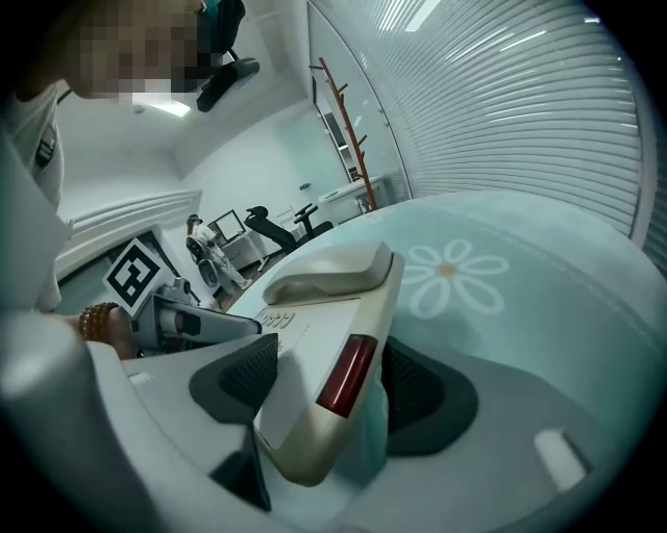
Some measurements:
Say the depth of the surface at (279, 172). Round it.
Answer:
About 263 cm from the camera.
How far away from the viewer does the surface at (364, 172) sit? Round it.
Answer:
98 cm.
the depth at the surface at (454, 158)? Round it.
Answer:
Around 50 cm.
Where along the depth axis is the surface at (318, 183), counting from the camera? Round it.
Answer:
The depth is 276 cm.
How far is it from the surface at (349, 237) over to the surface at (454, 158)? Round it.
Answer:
It comes to 62 cm.
